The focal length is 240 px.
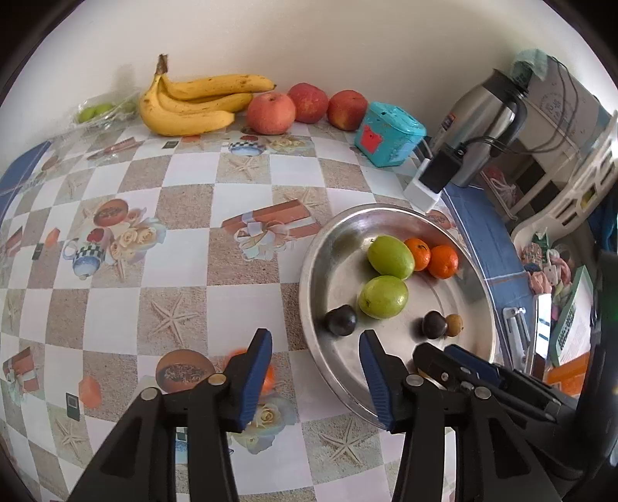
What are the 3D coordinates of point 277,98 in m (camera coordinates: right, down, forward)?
(-0.050, -0.245, 0.268)

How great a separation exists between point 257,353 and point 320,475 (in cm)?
14.2

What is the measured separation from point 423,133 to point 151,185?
38.0cm

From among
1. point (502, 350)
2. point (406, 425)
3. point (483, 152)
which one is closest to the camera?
point (406, 425)

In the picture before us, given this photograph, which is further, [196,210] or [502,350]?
[502,350]

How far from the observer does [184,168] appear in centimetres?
24.0

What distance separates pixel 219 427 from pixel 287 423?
0.413 feet

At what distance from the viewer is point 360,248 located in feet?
0.81

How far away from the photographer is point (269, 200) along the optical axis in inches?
9.78

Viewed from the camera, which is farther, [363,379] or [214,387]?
[363,379]

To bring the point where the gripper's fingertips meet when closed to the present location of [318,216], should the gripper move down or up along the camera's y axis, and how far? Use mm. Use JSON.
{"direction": "up", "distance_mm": 96}

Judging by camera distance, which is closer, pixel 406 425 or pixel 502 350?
pixel 406 425

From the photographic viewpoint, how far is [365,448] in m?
0.16

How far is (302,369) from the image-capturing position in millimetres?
182

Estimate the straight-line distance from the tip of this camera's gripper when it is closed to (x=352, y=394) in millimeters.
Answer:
67

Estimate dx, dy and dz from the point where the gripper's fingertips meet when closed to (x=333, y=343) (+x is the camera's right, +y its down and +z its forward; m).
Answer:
(0.018, 0.026, 0.065)

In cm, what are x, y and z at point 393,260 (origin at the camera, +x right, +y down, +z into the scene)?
(7.6, -1.1, 21.8)

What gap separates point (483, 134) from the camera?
0.30 m

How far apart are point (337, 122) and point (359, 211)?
0.23 meters

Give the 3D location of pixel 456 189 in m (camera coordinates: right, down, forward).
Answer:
(0.283, -0.163, 0.387)

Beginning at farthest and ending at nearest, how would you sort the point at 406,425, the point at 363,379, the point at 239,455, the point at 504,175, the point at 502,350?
1. the point at 504,175
2. the point at 502,350
3. the point at 363,379
4. the point at 239,455
5. the point at 406,425

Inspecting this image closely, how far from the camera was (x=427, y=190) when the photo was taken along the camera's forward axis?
29.8 centimetres

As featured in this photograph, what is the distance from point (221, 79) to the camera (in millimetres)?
257

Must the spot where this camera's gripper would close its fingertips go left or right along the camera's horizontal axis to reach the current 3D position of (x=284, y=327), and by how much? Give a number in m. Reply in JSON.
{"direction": "left", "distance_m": 0.024}

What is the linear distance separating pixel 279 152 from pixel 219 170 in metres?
0.09

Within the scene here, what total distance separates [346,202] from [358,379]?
0.20m

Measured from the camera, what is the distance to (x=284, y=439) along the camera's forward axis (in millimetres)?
152
